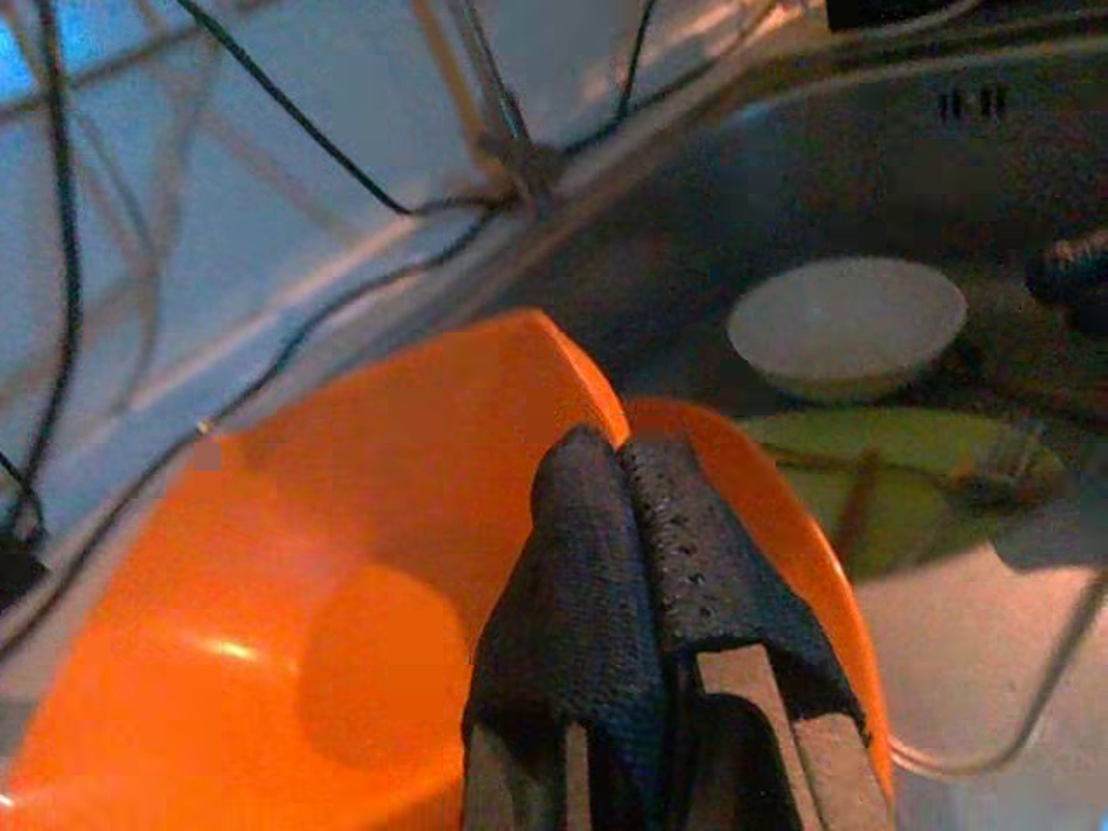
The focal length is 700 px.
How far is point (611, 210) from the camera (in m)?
0.523
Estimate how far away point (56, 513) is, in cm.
40.8
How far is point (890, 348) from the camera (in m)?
0.488
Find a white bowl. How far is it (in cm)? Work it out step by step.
Position in the image: (849, 331)
Edges: (726, 334), (964, 324)
Size in pixels = sqrt((964 - 726)^2 + (334 - 324)^2) = 238 px
Real size: about 16.1 cm
Depth = focal length * real size / size in pixels = 700 * 16.1 / 238 = 47.4 cm
